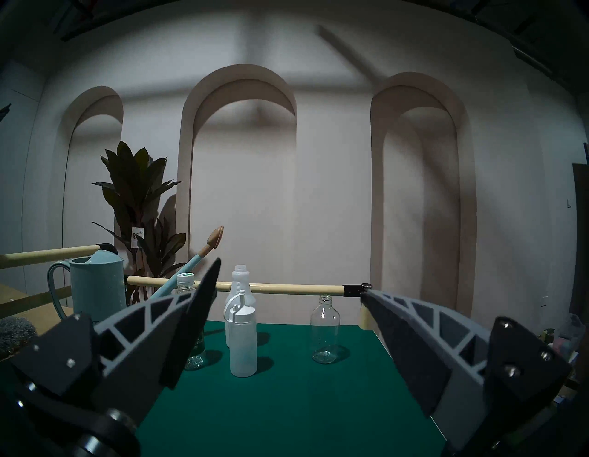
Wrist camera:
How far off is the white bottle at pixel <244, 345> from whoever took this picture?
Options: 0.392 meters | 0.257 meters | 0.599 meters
0.392 meters
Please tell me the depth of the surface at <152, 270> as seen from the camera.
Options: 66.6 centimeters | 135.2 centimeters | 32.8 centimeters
135.2 centimeters
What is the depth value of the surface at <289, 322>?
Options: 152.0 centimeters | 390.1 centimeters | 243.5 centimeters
152.0 centimeters
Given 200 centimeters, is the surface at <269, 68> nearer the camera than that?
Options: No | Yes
Yes
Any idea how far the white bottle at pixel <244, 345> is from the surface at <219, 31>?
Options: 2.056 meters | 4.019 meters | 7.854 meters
2.056 meters
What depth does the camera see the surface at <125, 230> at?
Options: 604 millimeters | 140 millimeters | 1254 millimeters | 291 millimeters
1254 millimeters
